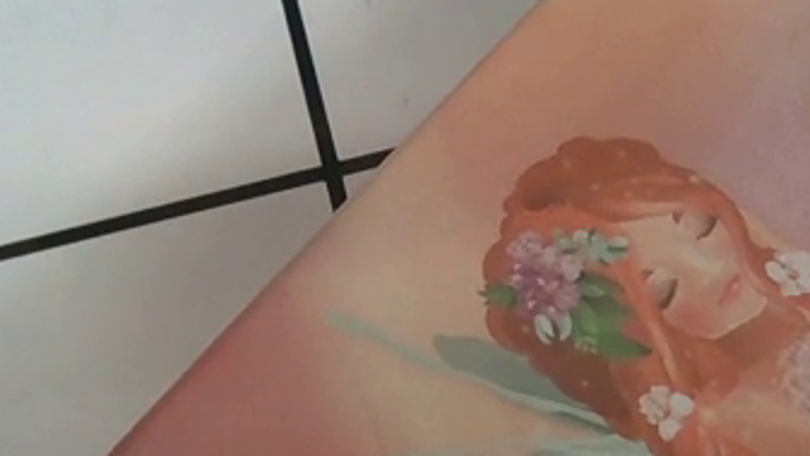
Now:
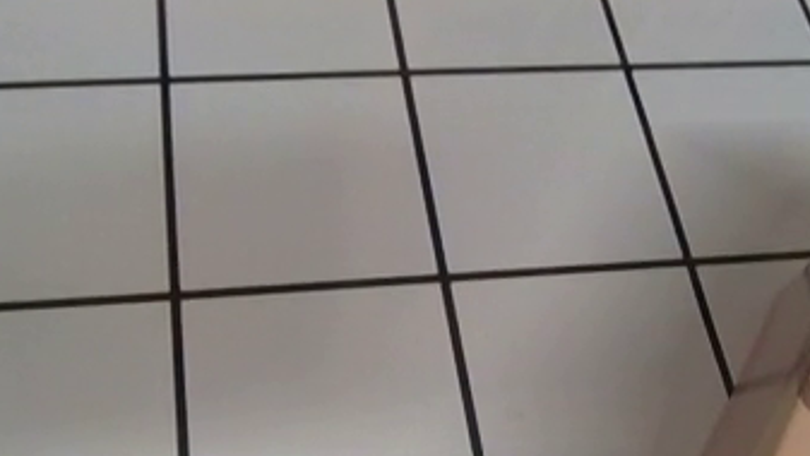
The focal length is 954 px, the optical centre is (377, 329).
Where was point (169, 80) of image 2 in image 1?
out of view
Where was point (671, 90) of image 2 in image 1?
out of view
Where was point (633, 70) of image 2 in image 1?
out of view
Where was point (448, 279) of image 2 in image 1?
out of view
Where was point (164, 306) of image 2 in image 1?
out of view
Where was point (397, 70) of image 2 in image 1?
out of view
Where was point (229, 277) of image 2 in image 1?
out of view
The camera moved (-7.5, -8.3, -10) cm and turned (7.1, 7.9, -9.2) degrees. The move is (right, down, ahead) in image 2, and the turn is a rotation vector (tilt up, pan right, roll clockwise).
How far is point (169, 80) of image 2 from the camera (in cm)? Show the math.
Same point in image 1: out of view, so can't triangulate
Estimated depth ~ 38.7 cm
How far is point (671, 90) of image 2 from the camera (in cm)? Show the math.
Same point in image 1: out of view, so can't triangulate
Estimated depth ~ 41.6 cm
